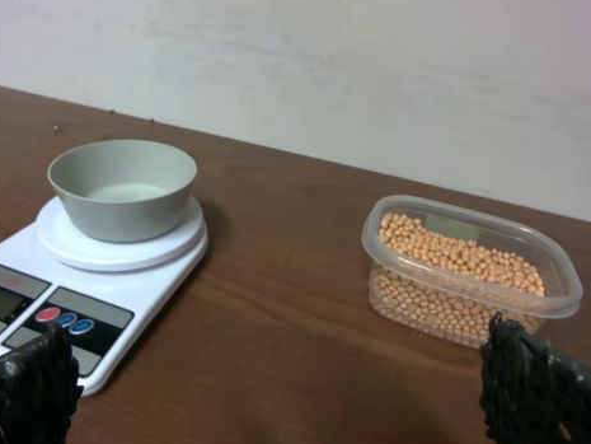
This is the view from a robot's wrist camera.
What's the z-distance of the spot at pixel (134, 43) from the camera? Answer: around 61.4 cm
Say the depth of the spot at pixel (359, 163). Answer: around 62.3 cm
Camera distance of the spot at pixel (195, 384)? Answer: around 26.7 cm
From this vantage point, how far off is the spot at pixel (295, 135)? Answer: around 62.5 cm
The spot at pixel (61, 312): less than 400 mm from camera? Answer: yep
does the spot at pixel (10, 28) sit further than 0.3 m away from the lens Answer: yep
